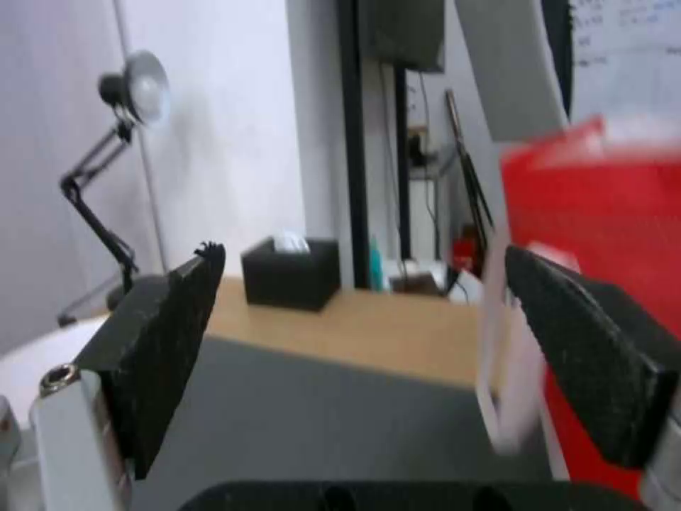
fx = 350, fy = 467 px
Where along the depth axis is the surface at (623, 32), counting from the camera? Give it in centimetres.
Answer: 217.5 cm
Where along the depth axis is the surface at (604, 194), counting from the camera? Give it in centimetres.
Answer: 16.0 cm
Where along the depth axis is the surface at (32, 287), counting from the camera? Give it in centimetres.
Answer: 107.5 cm
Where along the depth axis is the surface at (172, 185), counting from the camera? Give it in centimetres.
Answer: 101.8 cm
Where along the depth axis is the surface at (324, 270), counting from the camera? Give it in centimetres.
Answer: 77.2 cm
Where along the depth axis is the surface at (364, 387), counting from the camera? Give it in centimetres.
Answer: 53.6 cm
